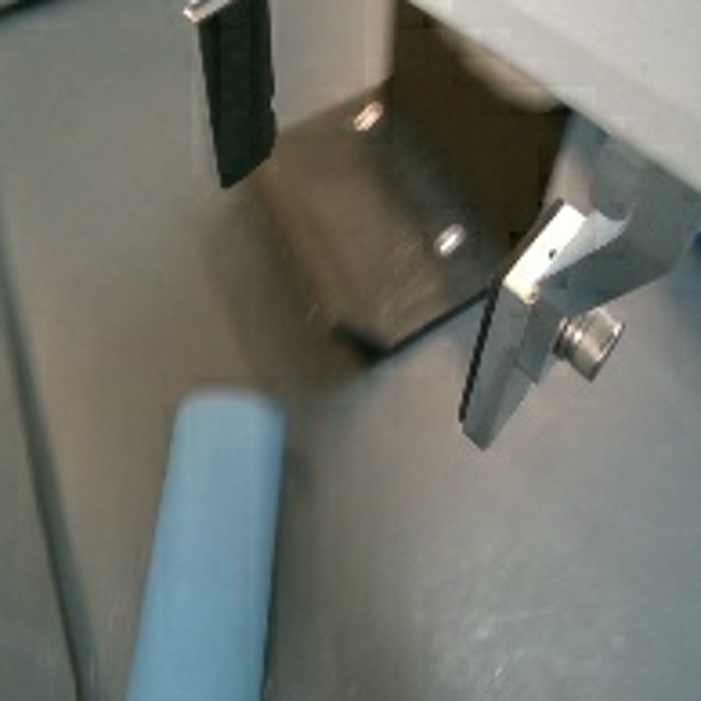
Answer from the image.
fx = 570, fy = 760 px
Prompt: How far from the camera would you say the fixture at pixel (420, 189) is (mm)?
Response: 286 mm

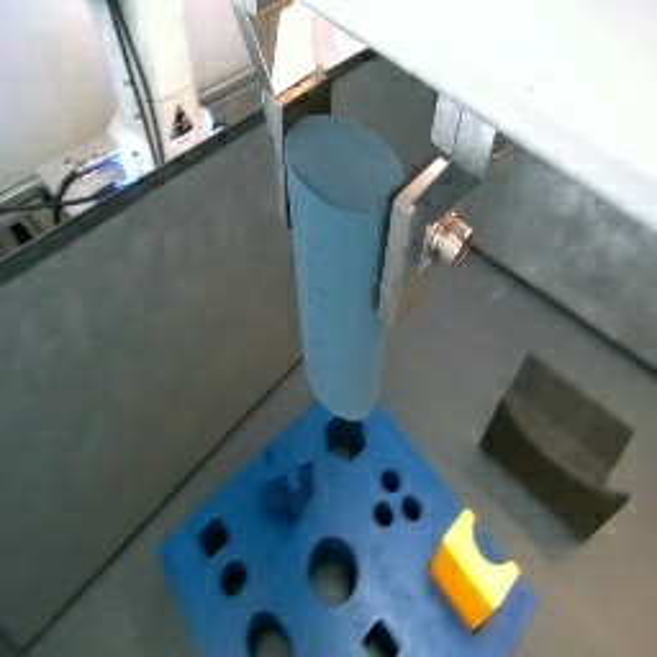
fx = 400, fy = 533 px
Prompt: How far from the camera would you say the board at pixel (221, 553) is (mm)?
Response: 341 mm

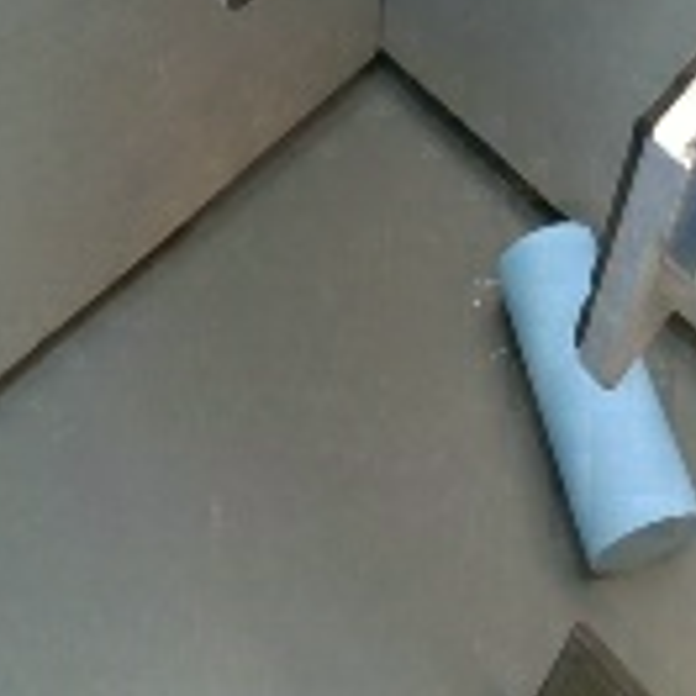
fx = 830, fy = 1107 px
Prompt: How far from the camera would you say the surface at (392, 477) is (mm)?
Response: 314 mm

